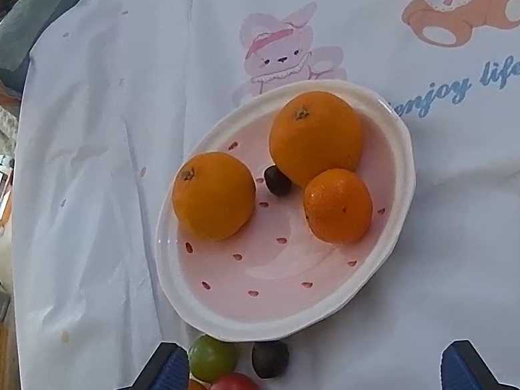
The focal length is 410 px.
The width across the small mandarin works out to 40 mm.
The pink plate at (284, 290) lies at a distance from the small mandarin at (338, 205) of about 69 mm.
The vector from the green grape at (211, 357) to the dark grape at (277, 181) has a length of 127 mm.
